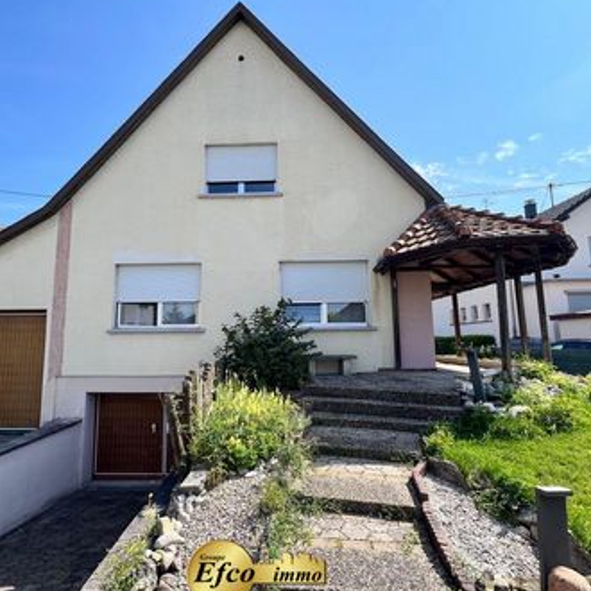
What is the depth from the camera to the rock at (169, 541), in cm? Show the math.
Edges: (153, 547), (183, 537)
Actual size across the line of sight ≈ 30.5 cm
Apparent size = √((183 - 153)² + (547 - 537)²) = 32 px
Focal length ≈ 410 px
Distance = focal length · actual size / apparent size = 410 · 30.5 / 32 = 390.8 cm
